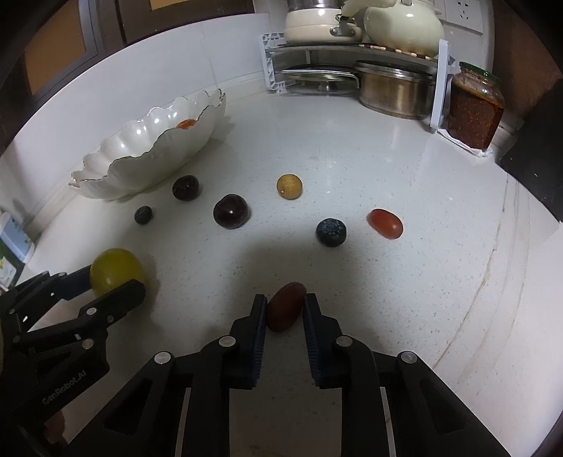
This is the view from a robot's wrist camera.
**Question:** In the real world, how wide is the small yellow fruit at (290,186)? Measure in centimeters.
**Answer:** My estimate is 2.2 cm.

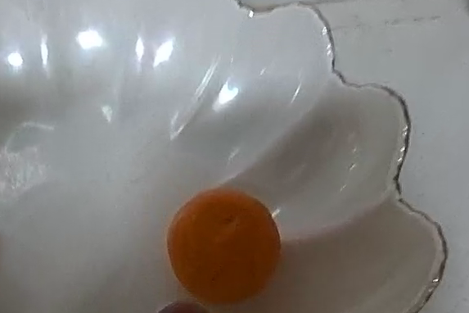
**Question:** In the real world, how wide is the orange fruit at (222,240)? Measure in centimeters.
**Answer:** My estimate is 4.4 cm.

